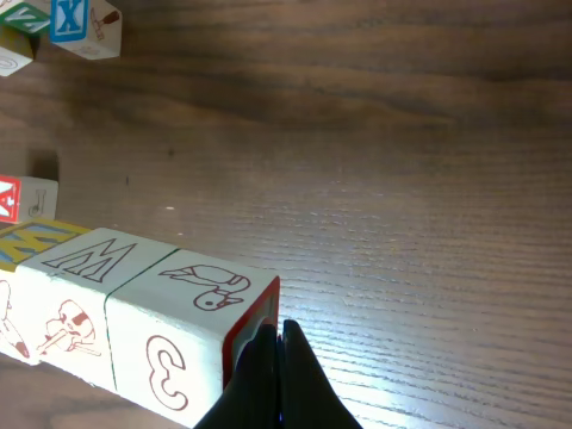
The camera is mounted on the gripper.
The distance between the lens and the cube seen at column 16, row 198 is 0.241 meters.
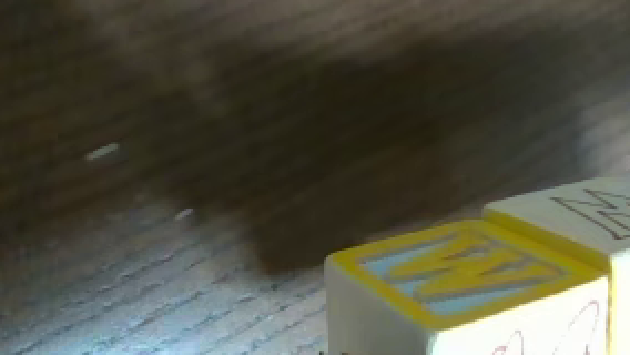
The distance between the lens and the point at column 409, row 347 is 0.088 meters.
